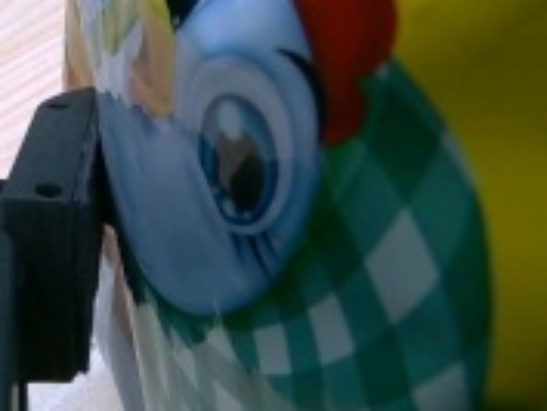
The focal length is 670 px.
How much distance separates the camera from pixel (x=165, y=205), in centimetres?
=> 7.4 centimetres
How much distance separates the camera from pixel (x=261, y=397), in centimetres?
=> 6.8 centimetres
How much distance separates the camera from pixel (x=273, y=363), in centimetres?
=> 6.6 centimetres
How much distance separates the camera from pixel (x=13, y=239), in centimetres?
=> 7.5 centimetres
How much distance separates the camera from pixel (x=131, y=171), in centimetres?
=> 8.1 centimetres
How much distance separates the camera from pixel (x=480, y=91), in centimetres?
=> 4.7 centimetres
